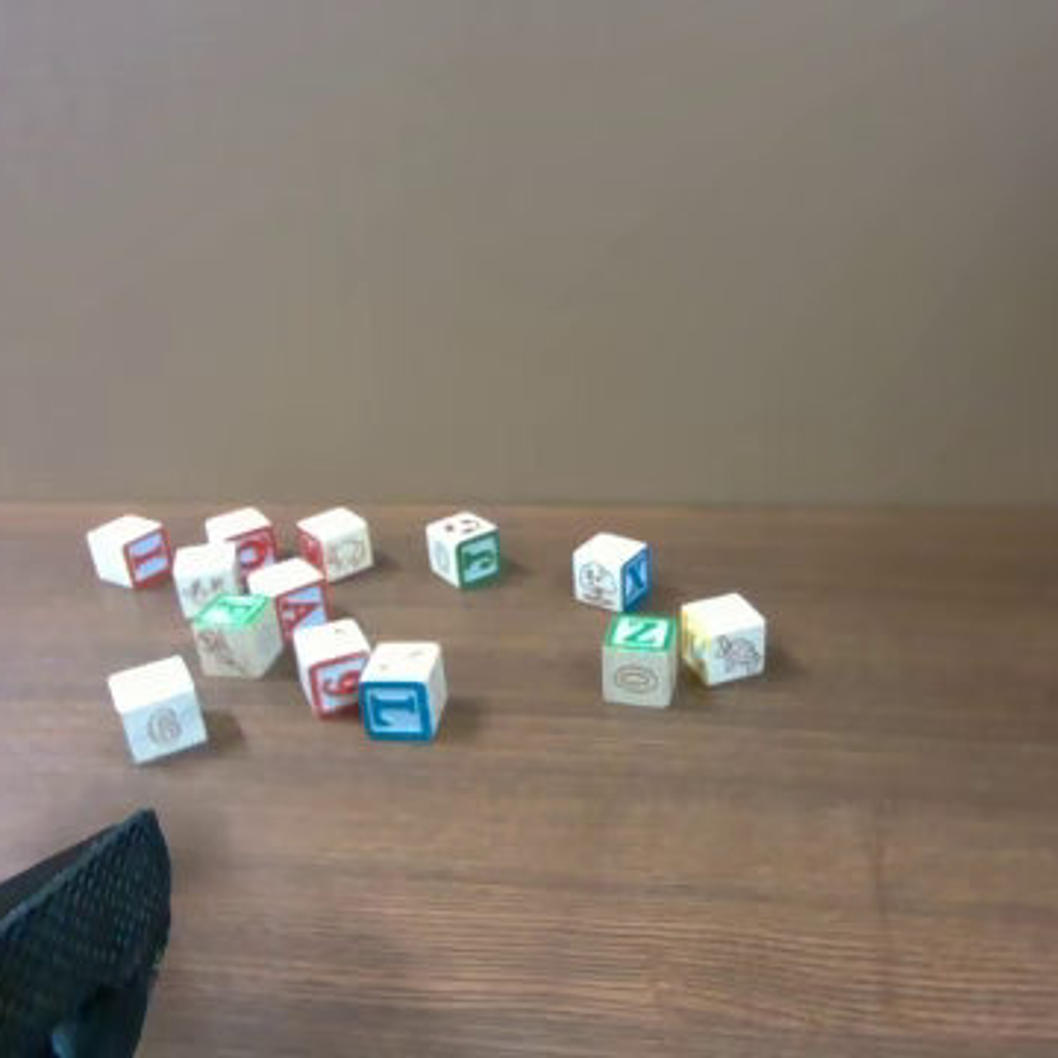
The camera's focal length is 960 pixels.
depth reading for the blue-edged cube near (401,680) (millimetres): 409
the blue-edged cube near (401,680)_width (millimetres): 36
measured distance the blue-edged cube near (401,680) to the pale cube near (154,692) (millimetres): 103
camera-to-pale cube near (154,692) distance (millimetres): 401
